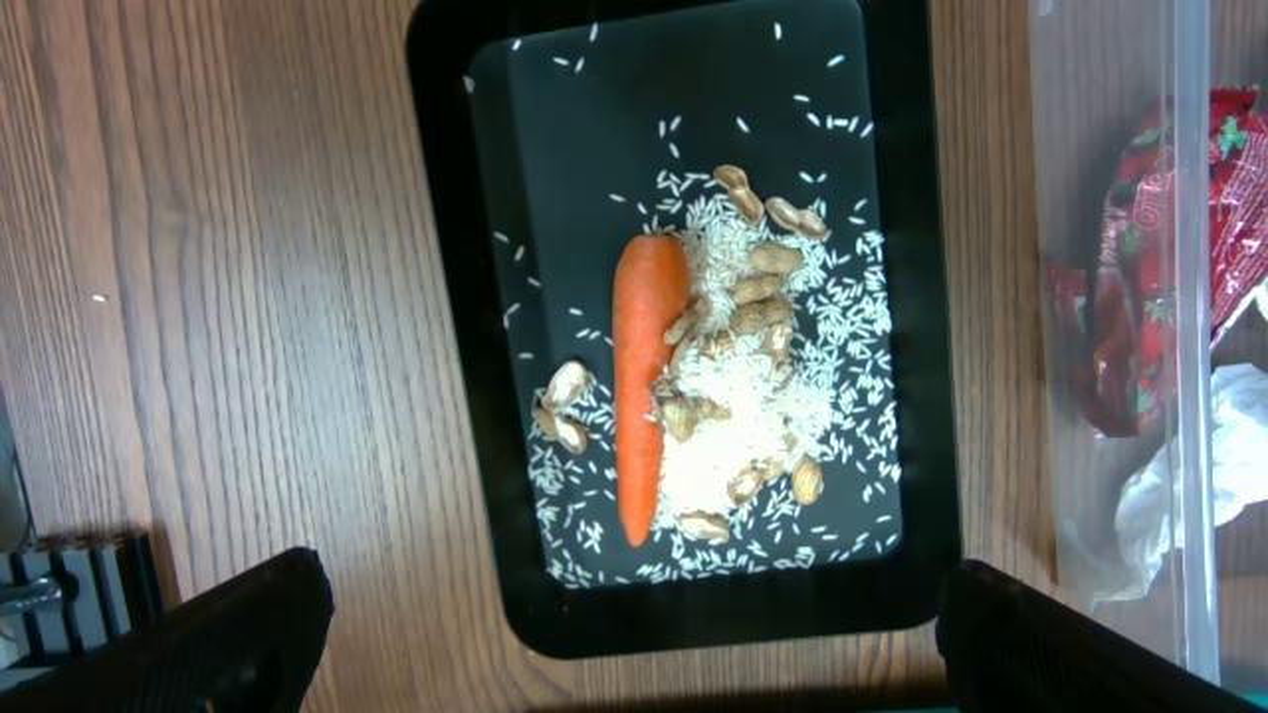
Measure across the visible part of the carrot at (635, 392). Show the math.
True size ≈ 11.7 cm
Endpoints: (618, 503), (659, 237)
Size in the image = √((659 − 618)² + (503 − 237)²) = 269 px
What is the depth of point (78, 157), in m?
0.287
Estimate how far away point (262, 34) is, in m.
0.274
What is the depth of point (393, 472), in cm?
30.3
